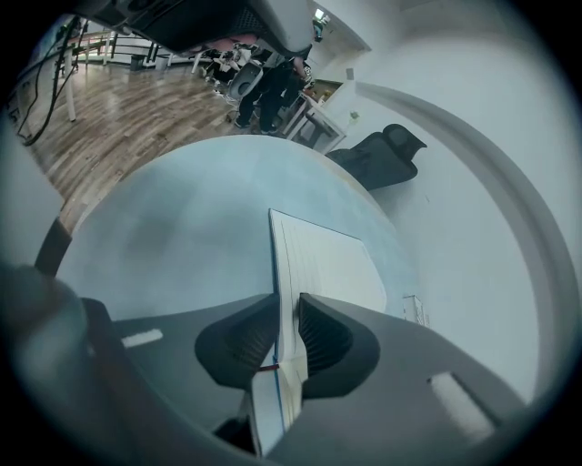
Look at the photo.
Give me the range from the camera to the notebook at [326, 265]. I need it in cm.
Looks like 17.5 cm.

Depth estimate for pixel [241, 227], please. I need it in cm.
It's about 13.0 cm away.

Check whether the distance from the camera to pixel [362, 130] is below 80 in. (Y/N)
Y

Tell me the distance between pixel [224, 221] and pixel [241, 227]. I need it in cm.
About 1.7 cm apart.

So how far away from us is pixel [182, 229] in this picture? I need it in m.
Around 0.094 m.

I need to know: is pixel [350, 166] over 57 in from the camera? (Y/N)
N

